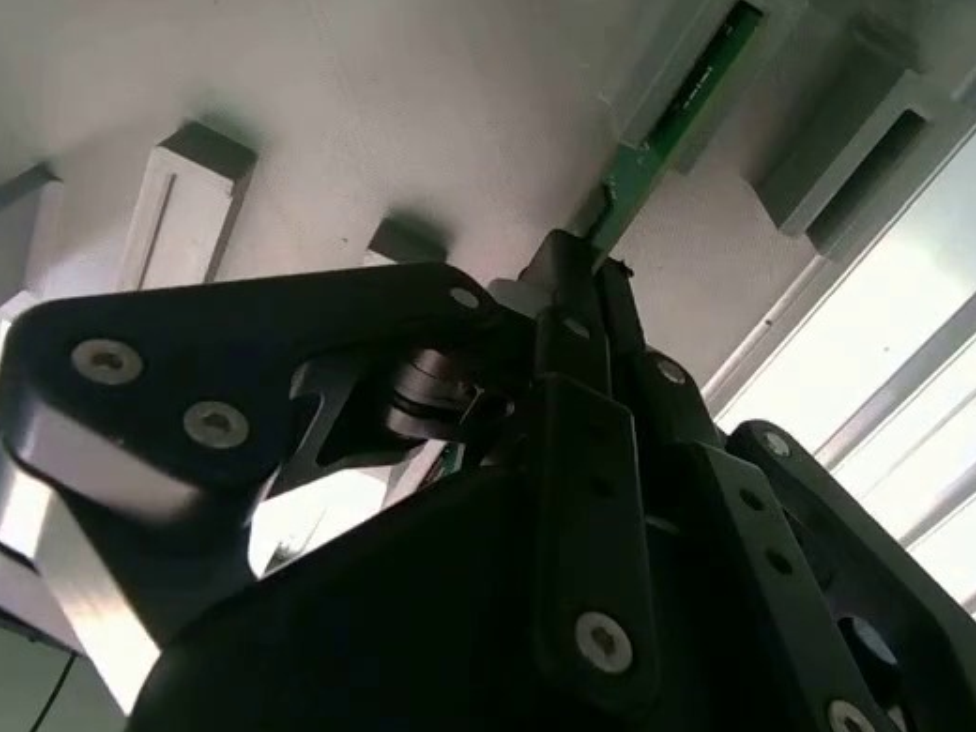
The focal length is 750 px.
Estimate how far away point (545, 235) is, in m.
0.168
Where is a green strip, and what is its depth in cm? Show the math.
Location: (635, 171)
Edge pixels: (586, 237), (750, 6)
Size in the image = √((750 - 586)² + (237 - 6)²) = 283 px
Actual size ≈ 5.8 cm
Distance from the camera = focal length · actual size / size in the image = 750 · 5.8 / 283 = 15.4 cm
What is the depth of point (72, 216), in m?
0.171
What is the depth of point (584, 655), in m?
0.063
